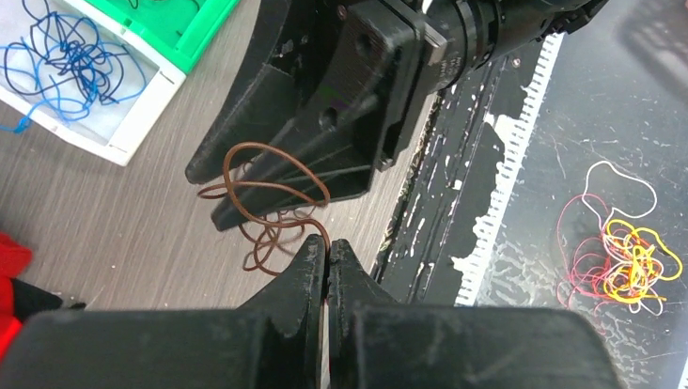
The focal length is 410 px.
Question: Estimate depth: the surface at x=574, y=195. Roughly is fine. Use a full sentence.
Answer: Along the camera's viewing axis, the surface at x=574, y=195 is 22 in out.

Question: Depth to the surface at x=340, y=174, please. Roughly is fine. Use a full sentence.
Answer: The distance from the camera to the surface at x=340, y=174 is 8 in.

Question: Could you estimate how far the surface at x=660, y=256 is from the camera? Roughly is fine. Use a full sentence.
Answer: Looking through the camera, the surface at x=660, y=256 is about 23 in away.

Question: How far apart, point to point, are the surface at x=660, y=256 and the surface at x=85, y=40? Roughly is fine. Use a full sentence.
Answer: The surface at x=660, y=256 and the surface at x=85, y=40 are 30 in apart.

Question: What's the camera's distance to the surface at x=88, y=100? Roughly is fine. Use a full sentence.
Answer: The surface at x=88, y=100 has a depth from the camera of 17 in.

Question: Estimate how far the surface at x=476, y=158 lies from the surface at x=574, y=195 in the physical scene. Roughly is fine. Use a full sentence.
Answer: Taking depth into account, the surface at x=574, y=195 and the surface at x=476, y=158 are 6 in apart.

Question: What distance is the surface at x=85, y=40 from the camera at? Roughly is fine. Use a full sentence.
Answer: As far as I can tell, the surface at x=85, y=40 is 16 in from the camera.

